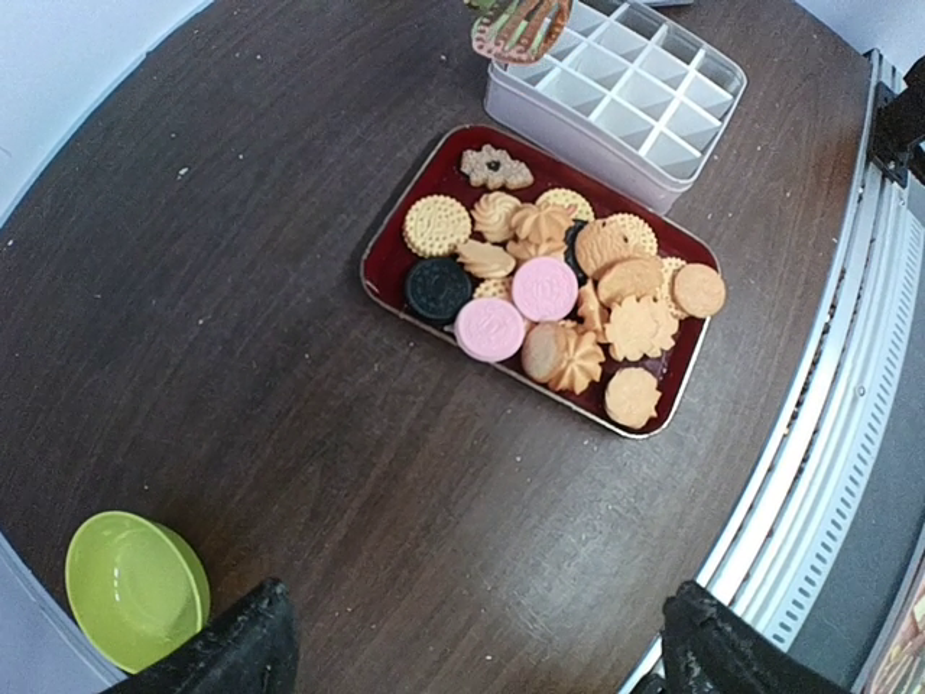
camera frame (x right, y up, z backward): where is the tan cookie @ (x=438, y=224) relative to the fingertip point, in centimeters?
[-2.7, 15.0, -24.2]
